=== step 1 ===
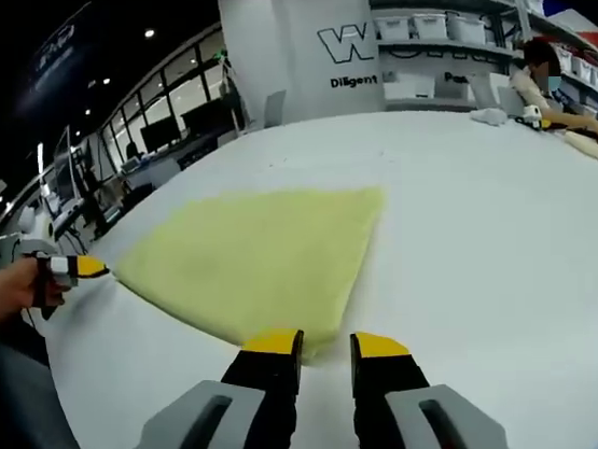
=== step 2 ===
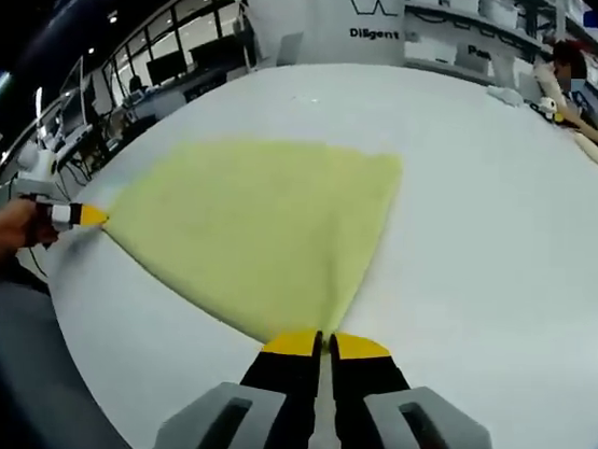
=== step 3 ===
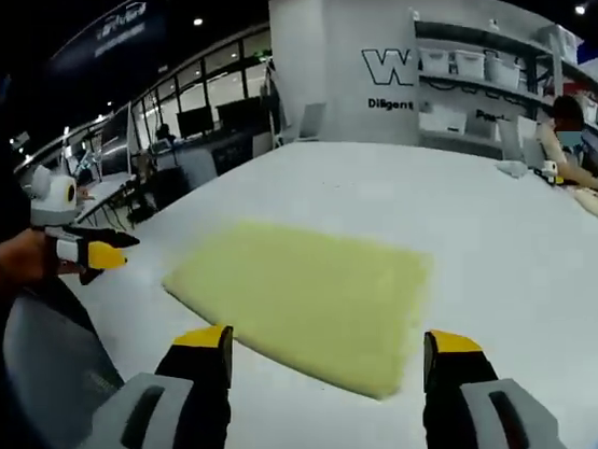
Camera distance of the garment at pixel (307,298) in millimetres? 279 mm
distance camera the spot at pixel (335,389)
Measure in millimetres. 172 mm
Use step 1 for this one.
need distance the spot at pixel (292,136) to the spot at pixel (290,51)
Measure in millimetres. 2069 mm
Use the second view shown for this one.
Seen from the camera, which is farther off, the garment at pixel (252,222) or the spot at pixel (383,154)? the spot at pixel (383,154)
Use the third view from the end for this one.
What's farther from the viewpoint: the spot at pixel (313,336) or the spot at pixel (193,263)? the spot at pixel (193,263)
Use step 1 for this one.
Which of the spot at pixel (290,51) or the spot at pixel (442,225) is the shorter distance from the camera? the spot at pixel (442,225)
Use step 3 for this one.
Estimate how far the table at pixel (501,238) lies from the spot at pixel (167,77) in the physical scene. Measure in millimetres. 5932 mm
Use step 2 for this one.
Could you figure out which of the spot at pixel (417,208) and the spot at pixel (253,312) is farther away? the spot at pixel (417,208)
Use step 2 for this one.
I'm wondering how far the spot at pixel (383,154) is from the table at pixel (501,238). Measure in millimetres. 162 mm
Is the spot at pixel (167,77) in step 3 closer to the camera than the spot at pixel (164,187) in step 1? no
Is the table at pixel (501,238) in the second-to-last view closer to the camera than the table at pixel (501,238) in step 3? yes
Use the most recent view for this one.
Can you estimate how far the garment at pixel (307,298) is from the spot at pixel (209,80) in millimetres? 4663 mm
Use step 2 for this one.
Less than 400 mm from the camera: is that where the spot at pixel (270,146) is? yes
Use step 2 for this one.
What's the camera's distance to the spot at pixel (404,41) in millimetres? 1258 mm
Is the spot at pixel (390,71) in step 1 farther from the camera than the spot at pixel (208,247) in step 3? yes
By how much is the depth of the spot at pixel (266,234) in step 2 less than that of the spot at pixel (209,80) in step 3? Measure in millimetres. 3326 mm
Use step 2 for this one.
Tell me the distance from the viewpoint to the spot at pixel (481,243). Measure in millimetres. 147 mm
